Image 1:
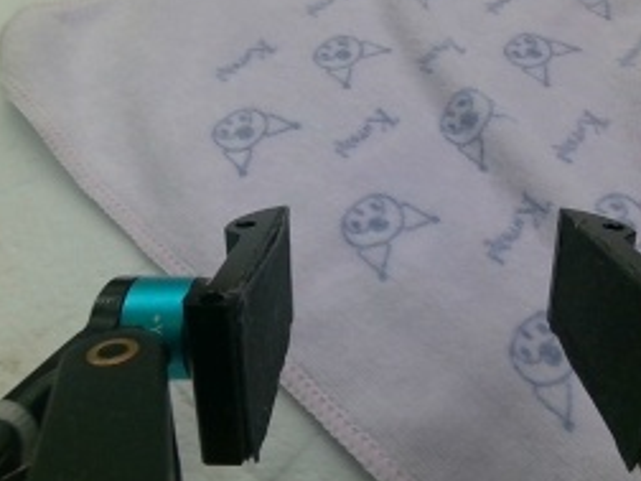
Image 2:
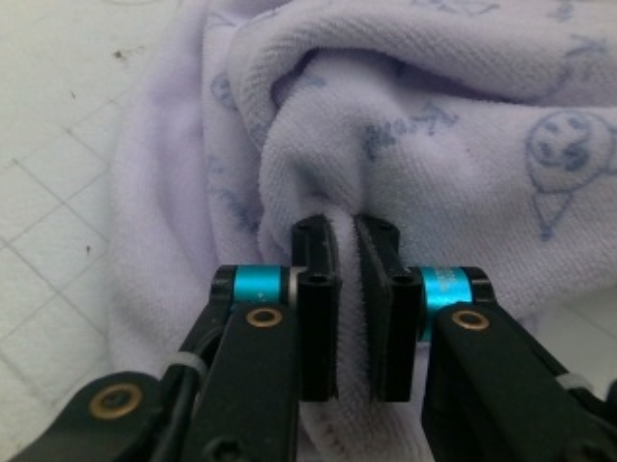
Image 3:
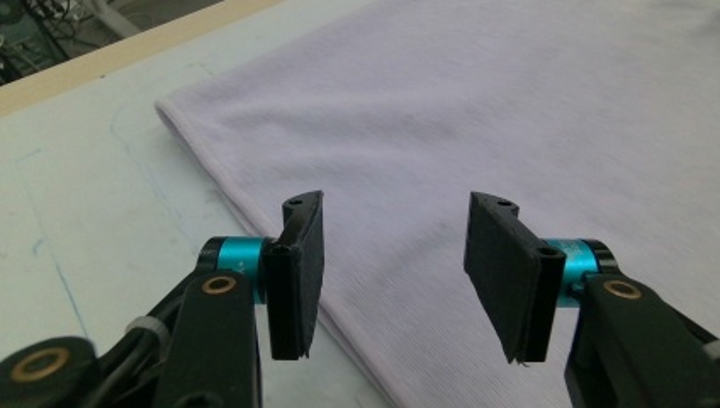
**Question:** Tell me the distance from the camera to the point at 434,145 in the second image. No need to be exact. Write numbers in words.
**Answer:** ten centimetres

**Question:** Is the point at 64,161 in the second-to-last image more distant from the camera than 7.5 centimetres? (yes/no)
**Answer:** yes

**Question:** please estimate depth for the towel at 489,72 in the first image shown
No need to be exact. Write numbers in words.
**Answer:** twenty centimetres

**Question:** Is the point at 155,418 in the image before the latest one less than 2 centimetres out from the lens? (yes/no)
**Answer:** no

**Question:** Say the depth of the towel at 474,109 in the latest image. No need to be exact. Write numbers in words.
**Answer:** twenty-two centimetres

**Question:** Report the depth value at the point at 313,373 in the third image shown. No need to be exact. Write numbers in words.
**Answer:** fourteen centimetres

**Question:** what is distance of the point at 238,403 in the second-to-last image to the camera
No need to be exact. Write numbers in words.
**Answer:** five centimetres

